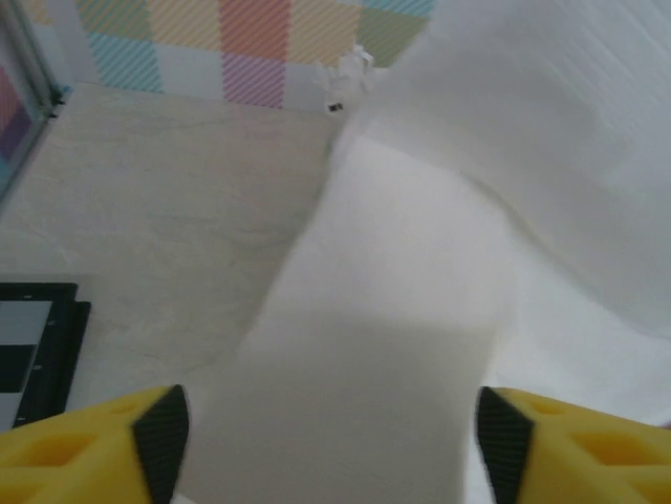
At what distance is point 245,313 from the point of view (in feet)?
1.43

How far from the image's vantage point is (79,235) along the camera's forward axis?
453 mm

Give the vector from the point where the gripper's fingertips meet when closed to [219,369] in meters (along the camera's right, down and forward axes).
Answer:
(-0.107, 0.077, 0.306)

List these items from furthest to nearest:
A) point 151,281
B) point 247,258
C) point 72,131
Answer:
point 72,131 → point 247,258 → point 151,281

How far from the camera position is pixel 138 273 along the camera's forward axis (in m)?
0.44

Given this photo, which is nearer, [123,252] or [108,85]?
[123,252]

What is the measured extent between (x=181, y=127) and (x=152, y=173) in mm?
94

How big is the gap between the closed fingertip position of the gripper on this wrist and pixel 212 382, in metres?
0.33

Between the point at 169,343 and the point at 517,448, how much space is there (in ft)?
1.26

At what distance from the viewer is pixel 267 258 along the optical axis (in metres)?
0.48

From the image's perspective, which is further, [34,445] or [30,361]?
[30,361]

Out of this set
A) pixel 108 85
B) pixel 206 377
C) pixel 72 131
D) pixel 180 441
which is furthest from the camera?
pixel 108 85

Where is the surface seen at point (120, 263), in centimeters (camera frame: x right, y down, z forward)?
(-22.7, 1.1, 44.3)

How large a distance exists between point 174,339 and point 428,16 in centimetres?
48.9

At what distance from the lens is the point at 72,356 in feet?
1.23

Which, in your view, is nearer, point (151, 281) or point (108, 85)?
point (151, 281)

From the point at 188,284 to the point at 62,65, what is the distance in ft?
1.28

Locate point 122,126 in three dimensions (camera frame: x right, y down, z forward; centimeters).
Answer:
(-28.2, -17.2, 55.5)

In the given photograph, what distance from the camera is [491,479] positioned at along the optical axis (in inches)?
3.46

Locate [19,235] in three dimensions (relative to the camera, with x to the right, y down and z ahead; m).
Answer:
(-0.336, -0.019, 0.441)

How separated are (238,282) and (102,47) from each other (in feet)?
1.26

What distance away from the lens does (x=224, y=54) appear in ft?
1.83

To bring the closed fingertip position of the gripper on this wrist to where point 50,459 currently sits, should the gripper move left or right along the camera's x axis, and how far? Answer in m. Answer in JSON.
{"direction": "left", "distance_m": 0.049}

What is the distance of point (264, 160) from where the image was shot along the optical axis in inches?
22.16

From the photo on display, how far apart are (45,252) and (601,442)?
0.51m

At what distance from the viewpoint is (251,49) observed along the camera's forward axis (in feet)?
1.81

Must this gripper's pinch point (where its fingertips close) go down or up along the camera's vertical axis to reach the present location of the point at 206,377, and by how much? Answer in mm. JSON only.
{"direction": "down", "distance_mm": 83}
